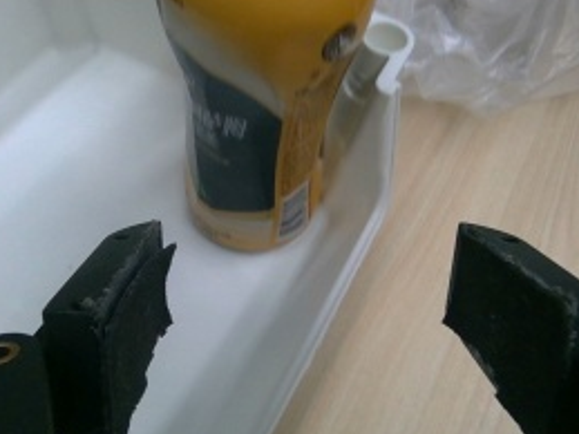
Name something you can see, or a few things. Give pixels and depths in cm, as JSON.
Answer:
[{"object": "bottle", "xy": [267, 92], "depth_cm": 13.1}]

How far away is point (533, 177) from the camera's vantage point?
253 millimetres

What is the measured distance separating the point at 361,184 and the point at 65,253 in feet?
0.433

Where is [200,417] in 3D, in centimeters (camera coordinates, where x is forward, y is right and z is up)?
(18.2, -3.4, -7.7)

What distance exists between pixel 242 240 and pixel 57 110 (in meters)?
0.127

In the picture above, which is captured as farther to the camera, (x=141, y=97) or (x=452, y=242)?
(x=141, y=97)

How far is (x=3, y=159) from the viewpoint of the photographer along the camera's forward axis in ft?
0.754

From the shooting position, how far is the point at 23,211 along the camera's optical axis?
0.713 feet

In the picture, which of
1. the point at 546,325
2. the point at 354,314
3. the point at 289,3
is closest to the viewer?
the point at 546,325

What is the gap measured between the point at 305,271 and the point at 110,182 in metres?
0.102

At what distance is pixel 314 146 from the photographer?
0.557 feet

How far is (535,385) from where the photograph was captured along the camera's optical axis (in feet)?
0.252

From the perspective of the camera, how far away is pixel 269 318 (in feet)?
0.668

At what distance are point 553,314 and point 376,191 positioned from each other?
0.428 feet

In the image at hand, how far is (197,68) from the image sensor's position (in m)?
0.129

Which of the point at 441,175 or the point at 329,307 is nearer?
the point at 329,307

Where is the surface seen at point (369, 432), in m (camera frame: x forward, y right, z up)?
(0.187, 0.031, -0.083)

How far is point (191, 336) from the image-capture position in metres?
0.198
